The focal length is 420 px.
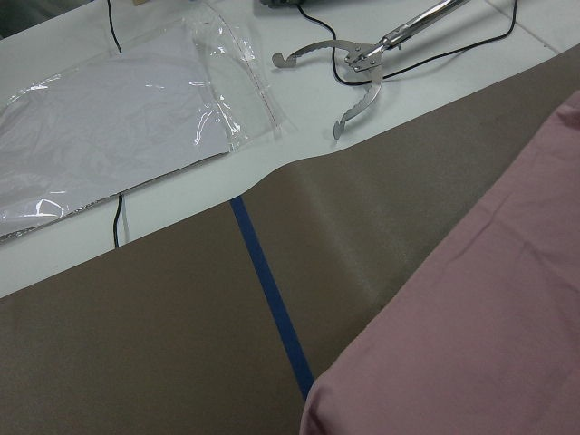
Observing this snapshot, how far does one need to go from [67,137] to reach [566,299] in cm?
60.4

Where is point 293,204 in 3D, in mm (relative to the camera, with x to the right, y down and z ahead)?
(2, -12, 325)

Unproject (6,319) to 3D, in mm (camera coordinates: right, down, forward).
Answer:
(-218, 76, 322)

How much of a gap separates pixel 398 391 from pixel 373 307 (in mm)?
51

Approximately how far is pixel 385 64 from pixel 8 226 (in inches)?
20.19

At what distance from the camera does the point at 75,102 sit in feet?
2.048

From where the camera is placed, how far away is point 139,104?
594 millimetres

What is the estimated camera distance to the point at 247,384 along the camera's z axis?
0.260 m

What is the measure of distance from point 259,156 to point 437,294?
299mm

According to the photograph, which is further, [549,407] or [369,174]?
[369,174]

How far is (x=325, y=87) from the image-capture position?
0.546m

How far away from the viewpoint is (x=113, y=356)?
11.34 inches

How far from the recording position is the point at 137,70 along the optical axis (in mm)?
639

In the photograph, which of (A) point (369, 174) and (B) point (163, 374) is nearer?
(B) point (163, 374)

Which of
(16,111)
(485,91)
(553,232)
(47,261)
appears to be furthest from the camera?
(16,111)

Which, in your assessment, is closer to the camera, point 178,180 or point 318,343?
point 318,343

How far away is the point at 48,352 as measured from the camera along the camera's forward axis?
0.982 feet

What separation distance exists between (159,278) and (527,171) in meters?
0.278

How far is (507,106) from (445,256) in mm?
146

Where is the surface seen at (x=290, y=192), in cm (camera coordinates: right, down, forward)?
(0.0, -2.2, 33.1)

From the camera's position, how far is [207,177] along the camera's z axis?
0.504m

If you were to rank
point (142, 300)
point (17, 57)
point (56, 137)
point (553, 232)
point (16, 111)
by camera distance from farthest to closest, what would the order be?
point (17, 57)
point (16, 111)
point (56, 137)
point (142, 300)
point (553, 232)

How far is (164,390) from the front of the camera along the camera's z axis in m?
0.269
